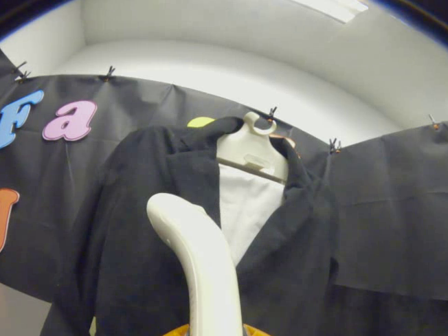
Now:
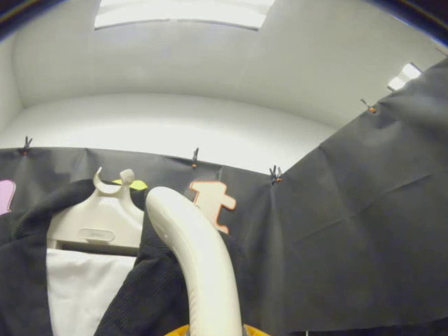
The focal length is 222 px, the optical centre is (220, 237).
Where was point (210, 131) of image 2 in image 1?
[282, 93]
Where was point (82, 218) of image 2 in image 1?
[239, 146]
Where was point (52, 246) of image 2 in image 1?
[219, 162]
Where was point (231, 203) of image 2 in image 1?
hidden
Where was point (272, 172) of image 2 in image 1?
[331, 142]
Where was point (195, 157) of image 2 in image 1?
[272, 113]
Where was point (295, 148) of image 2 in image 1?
[356, 128]
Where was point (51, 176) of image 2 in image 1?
[137, 102]
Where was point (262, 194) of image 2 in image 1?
[320, 158]
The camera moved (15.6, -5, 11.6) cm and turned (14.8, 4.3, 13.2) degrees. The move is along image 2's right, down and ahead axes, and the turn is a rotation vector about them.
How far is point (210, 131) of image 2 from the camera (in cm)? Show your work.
In image 1: (282, 93)
Lens distortion: too large to triangulate
Estimated depth ≈ 107.0 cm
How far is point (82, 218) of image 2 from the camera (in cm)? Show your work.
In image 1: (239, 146)
Lens distortion: too large to triangulate
Estimated depth ≈ 24.2 cm
